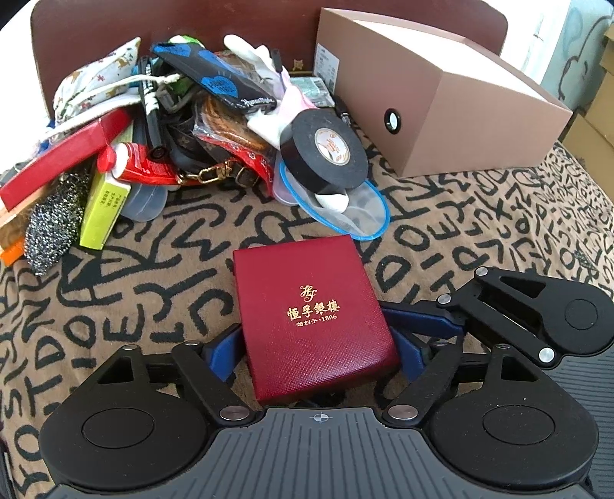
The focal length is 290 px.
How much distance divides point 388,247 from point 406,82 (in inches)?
5.88

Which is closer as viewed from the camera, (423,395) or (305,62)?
(423,395)

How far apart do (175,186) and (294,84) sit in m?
0.21

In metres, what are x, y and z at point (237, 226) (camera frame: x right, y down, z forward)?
(-0.058, -0.025, 0.201)

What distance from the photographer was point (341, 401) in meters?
0.14

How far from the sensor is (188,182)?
190 millimetres

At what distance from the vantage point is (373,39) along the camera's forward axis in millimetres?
223

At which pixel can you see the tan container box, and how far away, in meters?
(433, 91), 0.185 meters

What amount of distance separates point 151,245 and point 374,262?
16.1cm

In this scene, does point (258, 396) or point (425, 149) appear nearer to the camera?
point (258, 396)

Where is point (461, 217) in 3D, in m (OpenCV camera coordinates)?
(0.134, -0.040, 0.242)

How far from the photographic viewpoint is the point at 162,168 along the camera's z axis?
0.590 ft

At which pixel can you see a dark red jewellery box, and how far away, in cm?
(311, 311), 12.8 cm

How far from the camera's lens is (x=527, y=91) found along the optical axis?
0.31m

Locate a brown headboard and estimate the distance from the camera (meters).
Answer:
(268,23), 0.295 meters

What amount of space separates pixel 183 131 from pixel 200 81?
0.05 metres

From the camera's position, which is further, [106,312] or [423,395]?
[106,312]

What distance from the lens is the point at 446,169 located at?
0.911 ft

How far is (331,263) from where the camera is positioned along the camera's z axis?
0.14 m

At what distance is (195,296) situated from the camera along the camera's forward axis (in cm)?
16.5
